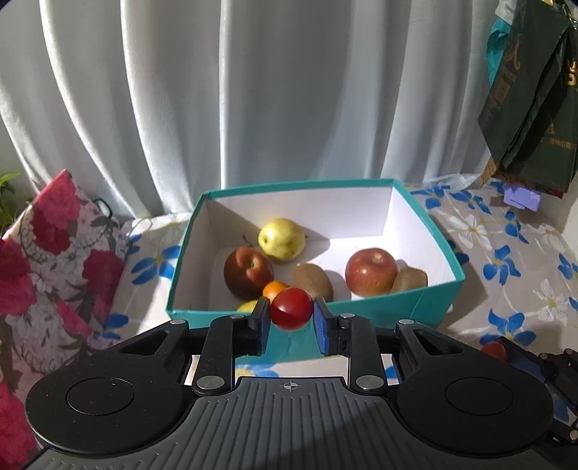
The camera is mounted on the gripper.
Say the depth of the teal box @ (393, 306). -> Around 226 millimetres.
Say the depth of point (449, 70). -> Around 391 millimetres.
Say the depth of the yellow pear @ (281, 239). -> Around 371 millimetres.
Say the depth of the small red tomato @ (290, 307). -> Around 133 millimetres.
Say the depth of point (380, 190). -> Around 384 millimetres.
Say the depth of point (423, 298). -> Around 226 millimetres.
